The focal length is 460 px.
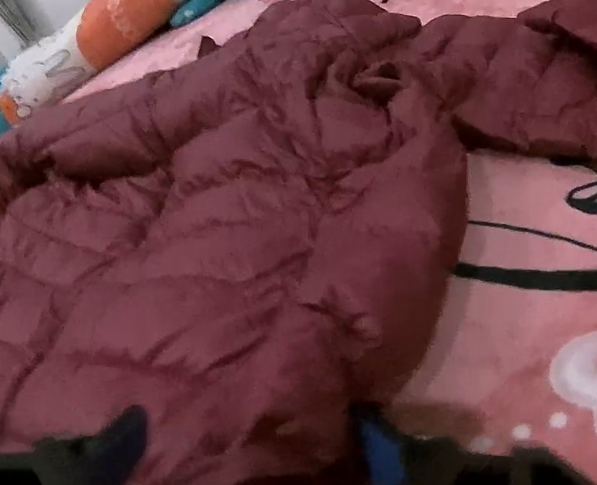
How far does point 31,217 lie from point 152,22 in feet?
2.081

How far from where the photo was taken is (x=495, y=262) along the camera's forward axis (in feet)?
0.646

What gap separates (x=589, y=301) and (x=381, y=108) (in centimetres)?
15.2

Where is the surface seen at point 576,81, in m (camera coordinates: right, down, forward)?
(0.160, -0.097, 0.220)

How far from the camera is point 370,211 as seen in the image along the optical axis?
0.641 feet

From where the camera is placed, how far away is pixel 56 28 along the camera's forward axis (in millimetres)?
2008

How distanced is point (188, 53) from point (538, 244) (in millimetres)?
568

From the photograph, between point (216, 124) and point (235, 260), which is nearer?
point (235, 260)

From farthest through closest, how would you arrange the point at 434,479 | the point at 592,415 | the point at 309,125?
the point at 309,125 > the point at 592,415 > the point at 434,479

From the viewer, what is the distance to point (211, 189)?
26.6 centimetres

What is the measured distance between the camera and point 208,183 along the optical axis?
10.65 inches

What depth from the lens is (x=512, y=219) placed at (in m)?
0.210

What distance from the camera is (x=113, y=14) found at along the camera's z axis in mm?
791

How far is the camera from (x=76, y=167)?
0.355 m

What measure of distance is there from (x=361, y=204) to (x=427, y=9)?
32.6cm

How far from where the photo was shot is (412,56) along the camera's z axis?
0.885 feet

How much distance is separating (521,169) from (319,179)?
0.112 metres

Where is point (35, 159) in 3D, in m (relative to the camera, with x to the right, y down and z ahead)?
(-0.243, -0.086, 0.379)

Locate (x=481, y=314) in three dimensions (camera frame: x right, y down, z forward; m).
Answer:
(0.077, 0.028, 0.181)

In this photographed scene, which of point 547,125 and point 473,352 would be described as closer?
point 473,352

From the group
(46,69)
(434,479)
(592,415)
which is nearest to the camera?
(434,479)

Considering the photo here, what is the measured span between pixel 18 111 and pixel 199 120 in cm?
80.6
